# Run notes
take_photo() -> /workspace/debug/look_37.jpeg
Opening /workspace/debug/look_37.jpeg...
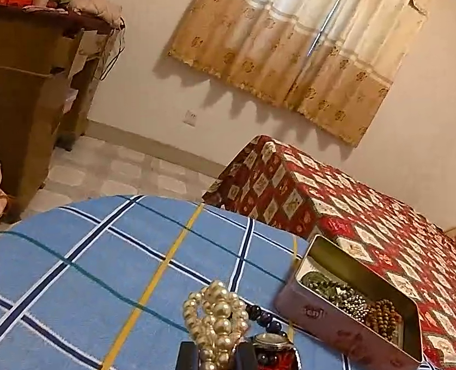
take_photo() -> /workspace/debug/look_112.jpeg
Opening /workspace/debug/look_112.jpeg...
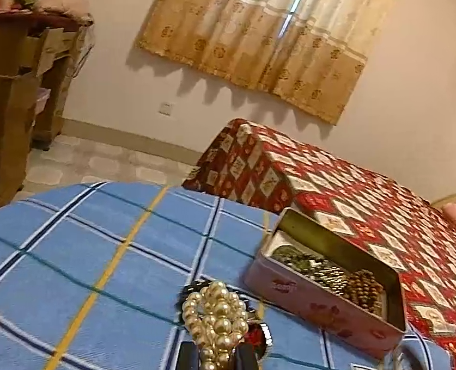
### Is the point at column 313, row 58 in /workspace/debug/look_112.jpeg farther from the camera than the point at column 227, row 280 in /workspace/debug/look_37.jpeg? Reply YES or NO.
YES

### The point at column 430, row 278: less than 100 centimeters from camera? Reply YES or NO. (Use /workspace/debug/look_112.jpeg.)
YES

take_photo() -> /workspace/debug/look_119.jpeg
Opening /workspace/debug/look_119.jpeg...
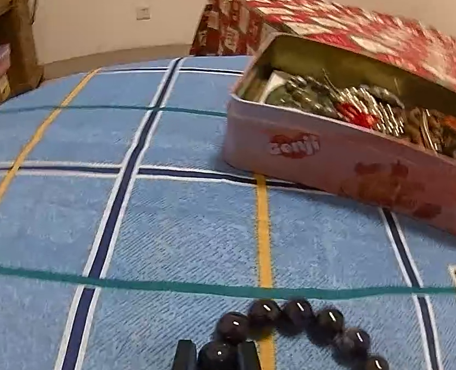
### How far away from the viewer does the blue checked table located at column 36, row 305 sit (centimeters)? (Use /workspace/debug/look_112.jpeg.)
22

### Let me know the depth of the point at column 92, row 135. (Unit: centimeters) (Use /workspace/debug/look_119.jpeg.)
22

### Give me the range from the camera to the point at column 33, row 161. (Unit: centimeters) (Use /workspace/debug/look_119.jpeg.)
20

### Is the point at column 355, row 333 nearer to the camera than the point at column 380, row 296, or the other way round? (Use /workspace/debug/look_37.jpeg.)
point at column 355, row 333

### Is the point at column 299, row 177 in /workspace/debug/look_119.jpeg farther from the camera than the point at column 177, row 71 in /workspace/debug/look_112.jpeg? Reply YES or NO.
NO

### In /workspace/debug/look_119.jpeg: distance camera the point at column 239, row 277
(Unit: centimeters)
15

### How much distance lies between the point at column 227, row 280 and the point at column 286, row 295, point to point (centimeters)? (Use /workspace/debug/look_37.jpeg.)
7

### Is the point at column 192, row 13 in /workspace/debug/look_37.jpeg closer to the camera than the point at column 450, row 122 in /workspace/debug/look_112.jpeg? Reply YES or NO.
YES

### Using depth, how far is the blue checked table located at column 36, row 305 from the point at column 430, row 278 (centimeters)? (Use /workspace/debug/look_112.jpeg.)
79

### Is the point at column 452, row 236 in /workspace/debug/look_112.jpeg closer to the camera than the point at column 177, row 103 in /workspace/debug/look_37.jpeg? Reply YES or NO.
YES

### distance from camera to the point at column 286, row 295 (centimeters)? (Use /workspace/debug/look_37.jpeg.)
36

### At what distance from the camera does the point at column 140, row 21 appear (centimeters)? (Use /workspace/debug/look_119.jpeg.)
188

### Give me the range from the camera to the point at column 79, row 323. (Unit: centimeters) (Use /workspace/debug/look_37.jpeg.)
22

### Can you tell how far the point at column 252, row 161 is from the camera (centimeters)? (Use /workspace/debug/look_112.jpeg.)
116

